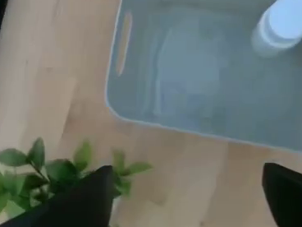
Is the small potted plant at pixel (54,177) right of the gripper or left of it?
left
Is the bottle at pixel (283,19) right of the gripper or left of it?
right
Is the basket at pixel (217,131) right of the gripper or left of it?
right
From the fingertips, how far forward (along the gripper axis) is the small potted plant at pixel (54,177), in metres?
0.078
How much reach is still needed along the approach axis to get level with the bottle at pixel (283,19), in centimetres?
14.0
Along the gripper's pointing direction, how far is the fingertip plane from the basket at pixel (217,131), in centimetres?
17.9
